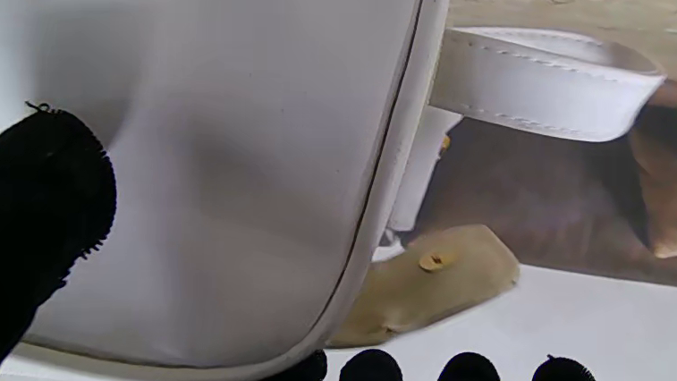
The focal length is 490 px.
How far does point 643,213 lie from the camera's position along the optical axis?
0.501 m

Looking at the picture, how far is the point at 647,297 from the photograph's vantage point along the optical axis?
504 mm

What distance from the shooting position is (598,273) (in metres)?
0.506

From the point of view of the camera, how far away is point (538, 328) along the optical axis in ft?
1.671

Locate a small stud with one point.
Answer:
[435,261]

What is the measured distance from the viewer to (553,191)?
50.6 cm

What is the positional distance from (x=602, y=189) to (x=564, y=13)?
0.251m

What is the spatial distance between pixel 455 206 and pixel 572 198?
4.84 inches

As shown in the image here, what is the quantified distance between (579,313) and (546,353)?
2.15 inches

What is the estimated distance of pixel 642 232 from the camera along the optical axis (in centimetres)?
50.2

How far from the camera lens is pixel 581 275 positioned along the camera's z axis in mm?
507

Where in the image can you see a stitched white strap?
[541,82]

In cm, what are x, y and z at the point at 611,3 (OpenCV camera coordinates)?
(15.9, -10.9, 27.7)

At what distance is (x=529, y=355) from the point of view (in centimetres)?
50.9

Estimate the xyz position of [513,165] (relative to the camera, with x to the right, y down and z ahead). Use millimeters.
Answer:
(184, -26, 507)
